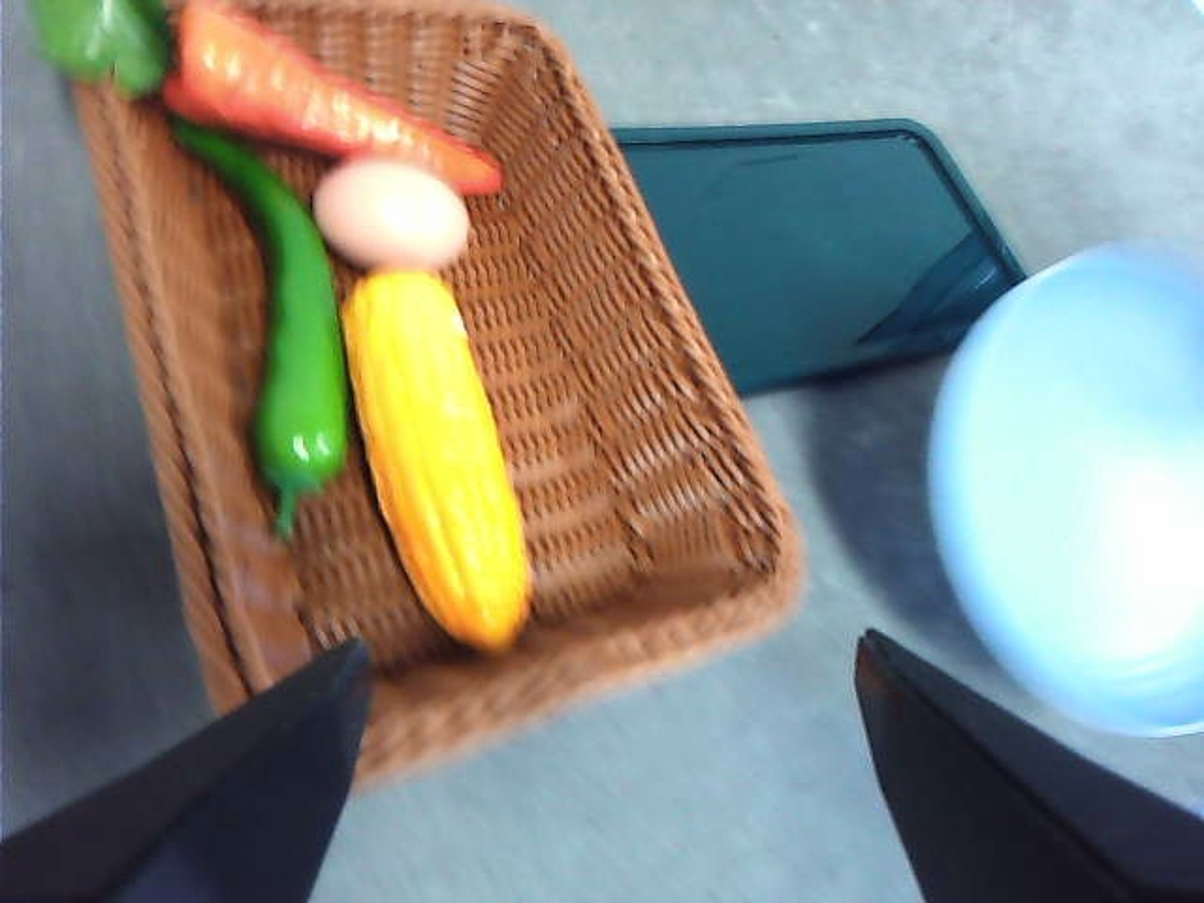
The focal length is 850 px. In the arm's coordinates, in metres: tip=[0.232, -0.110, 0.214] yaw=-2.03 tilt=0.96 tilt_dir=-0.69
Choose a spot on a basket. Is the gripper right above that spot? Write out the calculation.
Basket: at (659, 490)
Where the gripper would land: (437, 850)
Gap right in the picture ≈ 0.069 m
Gap up in the picture ≈ 0.129 m
Picture right, in the arm's axes = (cos(yaw), sin(yaw)) = (cos(-2.03), sin(-2.03)) = (-0.443, -0.896)
Picture up, in the arm's axes = (-sin(yaw), cos(yaw)) = (0.896, -0.443)
Move = gap right × picture right + gap up × picture up = 0.069 × (-0.443, -0.896) + 0.129 × (0.896, -0.443) = (0.085, -0.119) m
Target = tip + move = (0.232, -0.110) + (0.085, -0.119) = (0.317, -0.229) m
Length of the move = √(0.085² + (-0.119)²) = 0.146 m
Lined up (within 0.02 m)? 0.146 ≥ 0.02, so no
